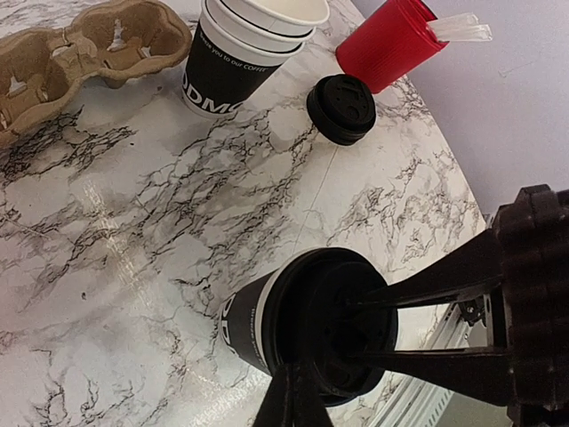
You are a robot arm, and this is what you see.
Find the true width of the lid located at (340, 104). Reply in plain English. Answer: That'd be about 86 mm.
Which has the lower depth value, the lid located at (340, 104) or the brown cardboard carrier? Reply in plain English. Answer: The brown cardboard carrier is closer.
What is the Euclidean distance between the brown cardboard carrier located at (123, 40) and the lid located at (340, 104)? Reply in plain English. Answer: About 255 mm.
